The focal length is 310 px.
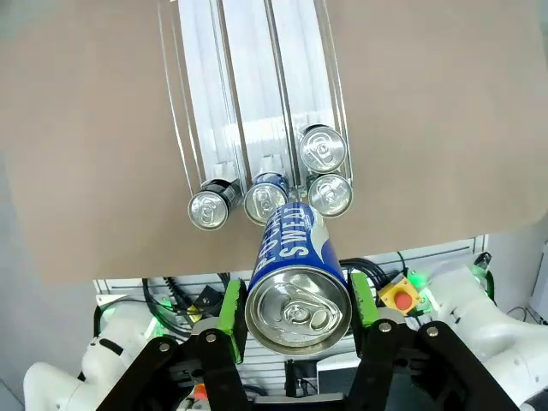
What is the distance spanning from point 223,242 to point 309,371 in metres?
0.46

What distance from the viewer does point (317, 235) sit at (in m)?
0.17

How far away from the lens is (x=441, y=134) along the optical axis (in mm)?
453

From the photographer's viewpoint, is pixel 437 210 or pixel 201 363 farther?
pixel 437 210

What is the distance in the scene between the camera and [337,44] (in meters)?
0.43

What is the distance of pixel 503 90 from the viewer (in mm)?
419

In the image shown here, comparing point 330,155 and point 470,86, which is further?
point 470,86

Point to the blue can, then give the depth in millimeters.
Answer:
[299, 283], 128 millimeters

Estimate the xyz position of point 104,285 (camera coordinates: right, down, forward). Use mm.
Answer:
(-466, 210, 751)

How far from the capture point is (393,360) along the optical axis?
8.3 cm

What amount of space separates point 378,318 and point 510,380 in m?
0.46

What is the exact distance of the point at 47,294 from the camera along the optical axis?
1.73m

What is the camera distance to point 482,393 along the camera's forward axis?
6.6 cm

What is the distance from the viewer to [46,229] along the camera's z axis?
1.824ft

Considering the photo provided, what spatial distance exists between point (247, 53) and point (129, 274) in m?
0.46

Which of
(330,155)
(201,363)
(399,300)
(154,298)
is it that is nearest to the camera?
(201,363)

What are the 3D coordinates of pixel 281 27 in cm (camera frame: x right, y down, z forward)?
(1.2, -27.7, 41.9)
